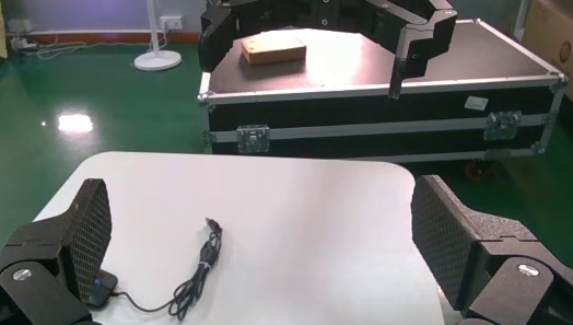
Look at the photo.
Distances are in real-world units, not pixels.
The estimated distance from the point at (305,242) to the point at (45,128) is 7.3 feet.
The black flight case at (377,85) sits 5.6 feet from the camera.
Of the point at (377,221) and the point at (45,128), the one sitting further away is the point at (45,128).
From the viewpoint of this photo, the point at (4,1) is 11.2 feet away.
Along the camera's viewing axis, the point at (325,314) is 1.9 feet out.
